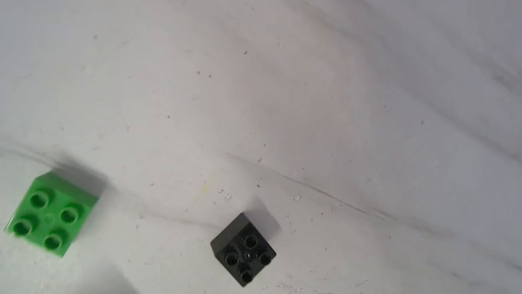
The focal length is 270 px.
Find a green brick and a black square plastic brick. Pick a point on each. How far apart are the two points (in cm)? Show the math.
Green brick: pixel (51, 213), depth ≈ 14.6 cm
Black square plastic brick: pixel (243, 251), depth ≈ 18.0 cm
Difference in the image plane ≈ 10.9 cm
Depth difference = 18.0 − 14.6 = 3.4 cm
Total distance = √(difference in the image plane² + depth difference²) = √(10.9² + 3.4²) = 11.4 cm
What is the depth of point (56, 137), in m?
0.158
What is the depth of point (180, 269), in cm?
19.0
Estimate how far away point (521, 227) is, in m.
0.276
